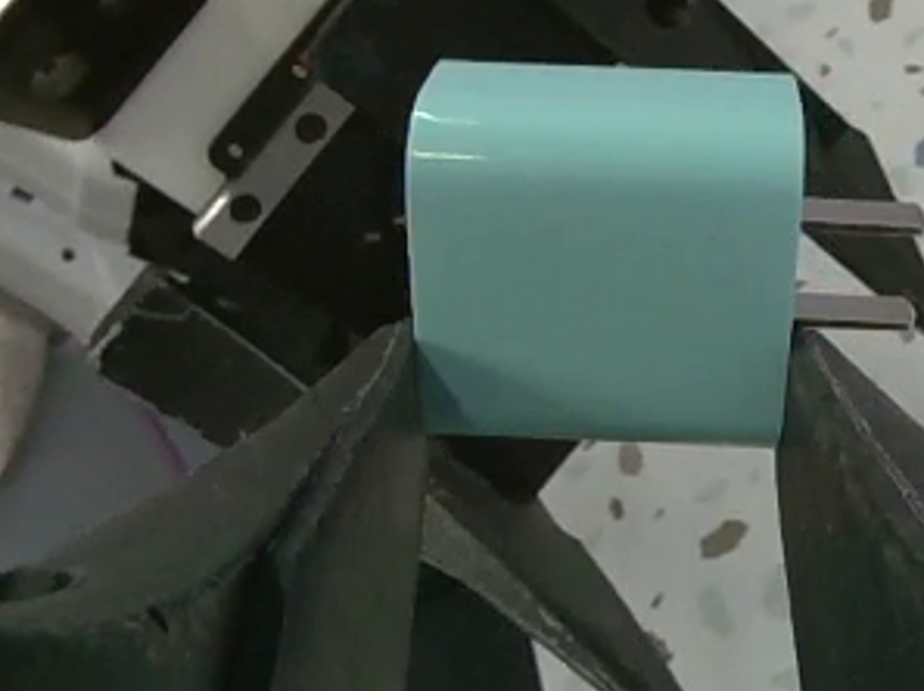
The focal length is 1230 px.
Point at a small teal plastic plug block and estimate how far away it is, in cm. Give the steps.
Location: (602, 213)
Endpoints: (411, 247), (793, 261)
Size in pixels = √((793 - 411)² + (261 - 247)²) = 382 px
Actual size ≈ 4.0 cm
Depth = focal length · actual size / size in pixels = 1230 · 4.0 / 382 = 12.9 cm
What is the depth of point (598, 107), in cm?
12.8
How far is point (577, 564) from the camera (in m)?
0.23
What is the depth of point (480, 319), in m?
0.13
